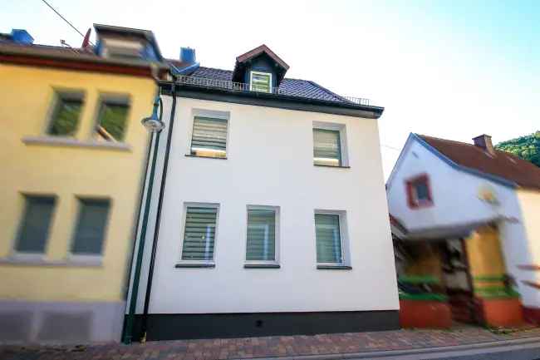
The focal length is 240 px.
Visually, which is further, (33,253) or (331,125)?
(331,125)

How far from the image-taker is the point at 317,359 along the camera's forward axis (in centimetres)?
469

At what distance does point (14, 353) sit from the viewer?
186 inches

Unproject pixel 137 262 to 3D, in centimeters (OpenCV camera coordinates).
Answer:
(-306, 190, 561)

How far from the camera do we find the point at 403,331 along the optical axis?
20.8ft

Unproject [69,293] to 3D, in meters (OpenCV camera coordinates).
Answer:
(-4.58, 2.60, 5.54)

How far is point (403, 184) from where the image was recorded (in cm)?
1316

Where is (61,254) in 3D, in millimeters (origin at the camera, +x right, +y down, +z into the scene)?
(-4965, 1784, 5789)

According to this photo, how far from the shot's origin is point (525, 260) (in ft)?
25.2

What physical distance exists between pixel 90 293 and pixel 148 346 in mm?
1838

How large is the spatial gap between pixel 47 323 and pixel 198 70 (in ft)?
31.8

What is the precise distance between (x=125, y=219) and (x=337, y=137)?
6.78 metres

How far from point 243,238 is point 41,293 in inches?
184

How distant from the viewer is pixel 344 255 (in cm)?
692

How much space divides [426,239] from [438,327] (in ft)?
10.2

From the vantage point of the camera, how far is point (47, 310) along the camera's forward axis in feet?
17.7

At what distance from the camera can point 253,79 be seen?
8500 mm

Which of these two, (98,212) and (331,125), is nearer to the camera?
(98,212)

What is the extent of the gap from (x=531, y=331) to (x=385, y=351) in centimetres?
521

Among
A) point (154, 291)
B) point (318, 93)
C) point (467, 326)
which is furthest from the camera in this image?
point (318, 93)

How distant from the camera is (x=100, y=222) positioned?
617cm

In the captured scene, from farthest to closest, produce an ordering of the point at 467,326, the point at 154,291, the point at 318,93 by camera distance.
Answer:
the point at 318,93
the point at 467,326
the point at 154,291

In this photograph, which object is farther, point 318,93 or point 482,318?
point 318,93
